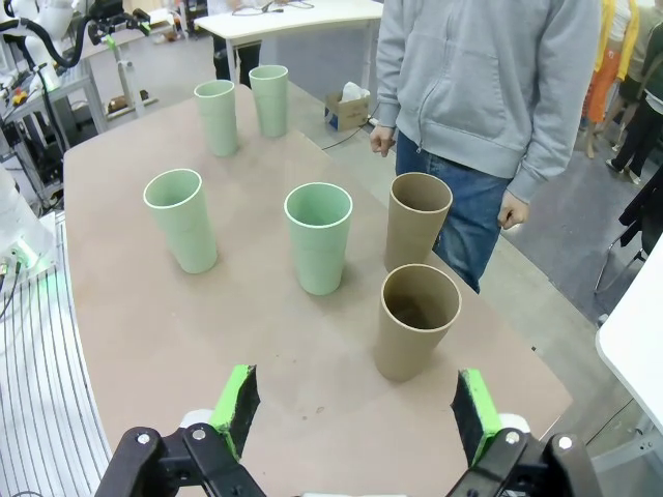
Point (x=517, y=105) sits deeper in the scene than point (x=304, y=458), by 199 millimetres.
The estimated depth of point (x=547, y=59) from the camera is 514 millimetres.
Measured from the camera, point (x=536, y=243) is 1676 millimetres away.
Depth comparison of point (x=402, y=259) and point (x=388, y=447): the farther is point (x=402, y=259).
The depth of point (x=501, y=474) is 70 millimetres.
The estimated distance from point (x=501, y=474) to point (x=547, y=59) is 690 millimetres.
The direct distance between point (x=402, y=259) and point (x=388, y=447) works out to 277 millimetres.
